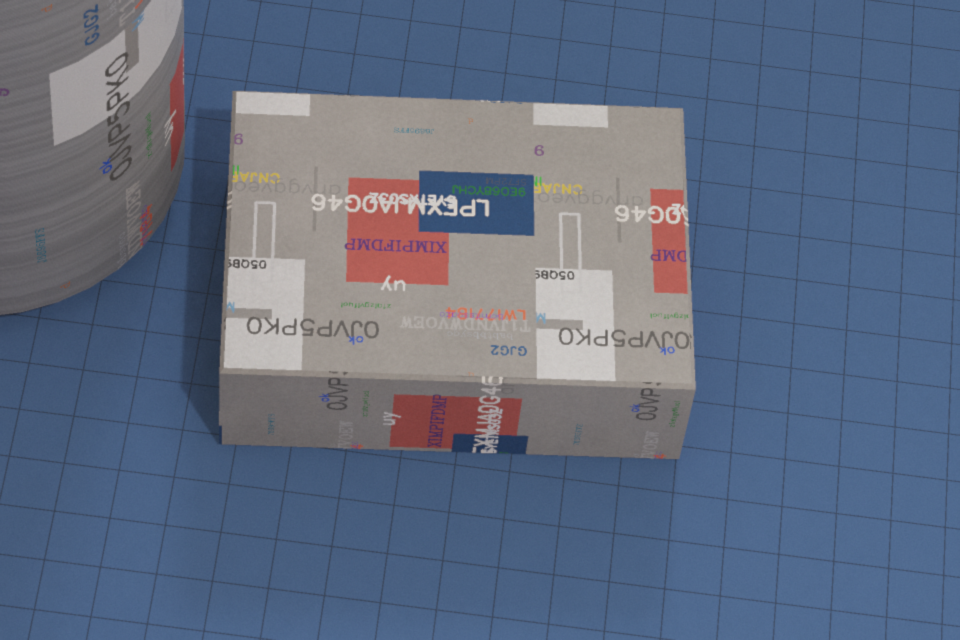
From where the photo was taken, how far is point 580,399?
612 millimetres

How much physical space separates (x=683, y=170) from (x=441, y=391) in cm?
6.8

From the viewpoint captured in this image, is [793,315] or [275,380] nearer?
[275,380]

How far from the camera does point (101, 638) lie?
60.2 centimetres

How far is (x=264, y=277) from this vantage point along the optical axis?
61.5 cm

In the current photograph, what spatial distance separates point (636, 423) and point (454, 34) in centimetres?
10.7

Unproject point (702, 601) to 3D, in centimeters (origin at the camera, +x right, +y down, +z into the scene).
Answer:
(4.1, 5.2, 61.5)

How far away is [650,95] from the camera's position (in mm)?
678

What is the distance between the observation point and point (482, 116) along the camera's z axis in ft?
2.094

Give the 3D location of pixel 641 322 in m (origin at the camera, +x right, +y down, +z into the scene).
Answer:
(0.030, 0.000, 0.615)

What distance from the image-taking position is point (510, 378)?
1.991ft

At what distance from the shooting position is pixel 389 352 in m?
0.608

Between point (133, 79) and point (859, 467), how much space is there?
15.8 centimetres

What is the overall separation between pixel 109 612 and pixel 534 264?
10.2 centimetres

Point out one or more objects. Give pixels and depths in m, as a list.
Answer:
- box [456, 277]: 0.618 m

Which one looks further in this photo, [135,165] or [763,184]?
[763,184]

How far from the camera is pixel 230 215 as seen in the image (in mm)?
622
